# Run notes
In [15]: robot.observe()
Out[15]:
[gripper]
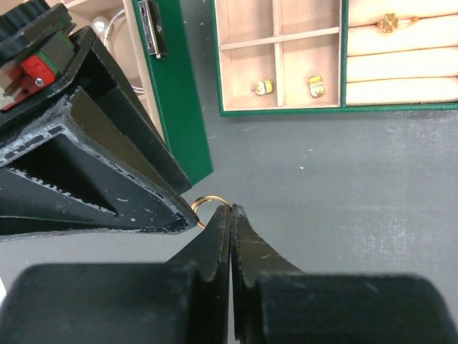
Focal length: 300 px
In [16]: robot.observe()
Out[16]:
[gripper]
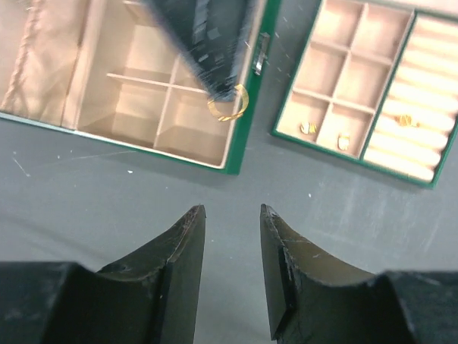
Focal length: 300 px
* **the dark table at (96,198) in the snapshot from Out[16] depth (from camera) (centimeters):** 37.0
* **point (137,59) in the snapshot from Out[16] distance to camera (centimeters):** 35.4
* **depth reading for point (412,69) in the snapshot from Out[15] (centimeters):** 17.4
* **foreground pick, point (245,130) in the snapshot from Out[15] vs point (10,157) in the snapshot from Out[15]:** point (10,157) in the snapshot from Out[15]
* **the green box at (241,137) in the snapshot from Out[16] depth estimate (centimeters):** 29.9
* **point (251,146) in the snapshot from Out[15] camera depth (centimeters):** 24.9
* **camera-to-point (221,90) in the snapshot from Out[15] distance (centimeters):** 21.9
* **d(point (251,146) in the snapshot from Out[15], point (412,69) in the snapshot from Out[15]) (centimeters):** 12.3
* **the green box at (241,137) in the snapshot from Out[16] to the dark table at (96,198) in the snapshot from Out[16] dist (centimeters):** 20.4
